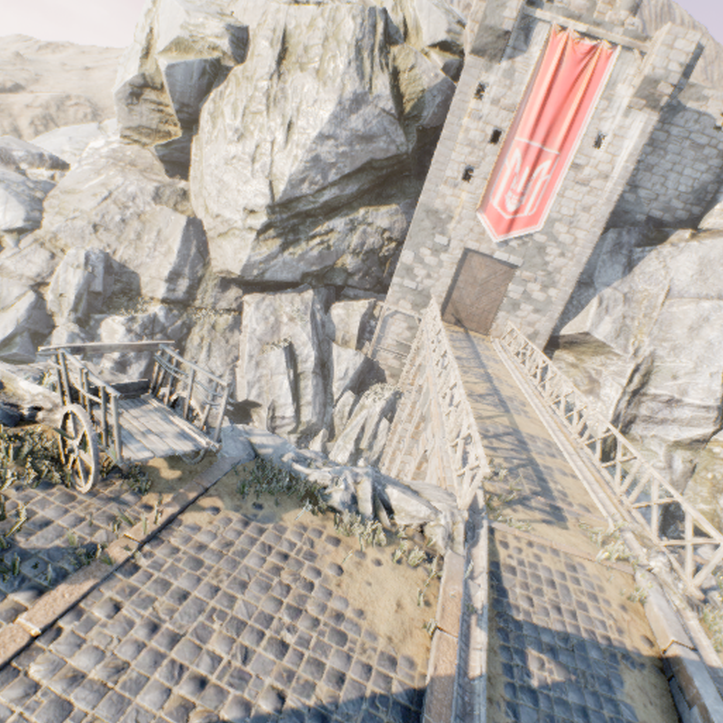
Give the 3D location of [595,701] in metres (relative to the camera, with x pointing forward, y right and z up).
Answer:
(5.91, 3.18, -4.64)

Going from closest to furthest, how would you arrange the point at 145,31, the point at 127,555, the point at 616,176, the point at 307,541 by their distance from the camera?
the point at 127,555 < the point at 307,541 < the point at 616,176 < the point at 145,31

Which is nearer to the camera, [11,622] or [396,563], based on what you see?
[11,622]

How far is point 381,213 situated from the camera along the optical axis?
25331mm

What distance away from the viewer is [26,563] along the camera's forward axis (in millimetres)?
4718

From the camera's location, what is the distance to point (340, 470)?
312 inches

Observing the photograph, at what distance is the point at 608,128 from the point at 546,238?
5.19 meters

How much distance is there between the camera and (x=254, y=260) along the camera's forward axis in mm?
24453

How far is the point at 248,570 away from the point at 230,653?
1163 mm

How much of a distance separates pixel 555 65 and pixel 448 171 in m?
5.93

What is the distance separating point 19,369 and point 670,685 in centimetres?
1111

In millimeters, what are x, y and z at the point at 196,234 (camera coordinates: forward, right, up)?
(25878, -9417, 7064)

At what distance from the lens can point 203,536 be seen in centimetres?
589

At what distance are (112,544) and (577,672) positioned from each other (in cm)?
657

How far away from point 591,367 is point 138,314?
951 inches

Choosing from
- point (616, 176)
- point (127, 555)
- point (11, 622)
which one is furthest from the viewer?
point (616, 176)

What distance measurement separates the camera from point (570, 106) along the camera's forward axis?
2205 centimetres

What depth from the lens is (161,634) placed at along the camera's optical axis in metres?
4.45

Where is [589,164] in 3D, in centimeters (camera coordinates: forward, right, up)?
(2271, 1075, 921)

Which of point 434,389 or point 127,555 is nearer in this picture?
point 127,555

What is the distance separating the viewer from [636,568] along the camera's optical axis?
8235 mm

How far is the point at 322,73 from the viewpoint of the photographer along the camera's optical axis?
77.1 feet

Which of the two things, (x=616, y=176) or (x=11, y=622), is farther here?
(x=616, y=176)
